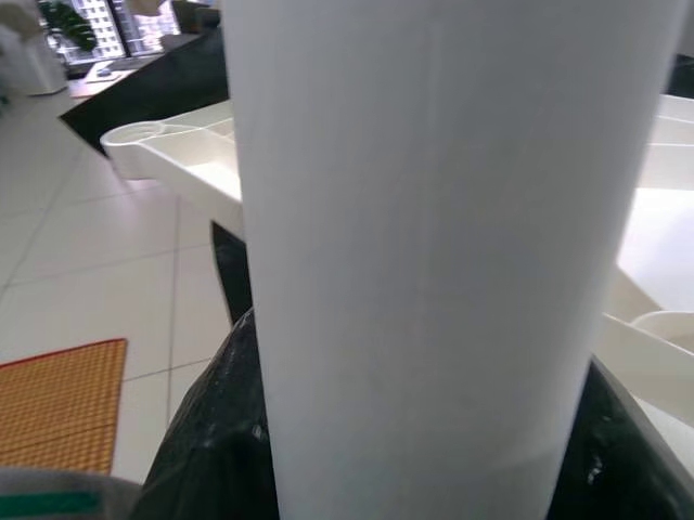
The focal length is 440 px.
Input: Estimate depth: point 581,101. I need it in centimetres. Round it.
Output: Its depth is about 5 centimetres.
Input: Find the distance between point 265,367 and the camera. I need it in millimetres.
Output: Maybe 62 millimetres.
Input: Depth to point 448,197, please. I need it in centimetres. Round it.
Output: It's about 5 centimetres away.
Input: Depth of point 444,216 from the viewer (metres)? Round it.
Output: Around 0.05 metres.
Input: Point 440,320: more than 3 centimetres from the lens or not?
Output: yes
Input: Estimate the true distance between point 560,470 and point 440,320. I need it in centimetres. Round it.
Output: approx 3 centimetres
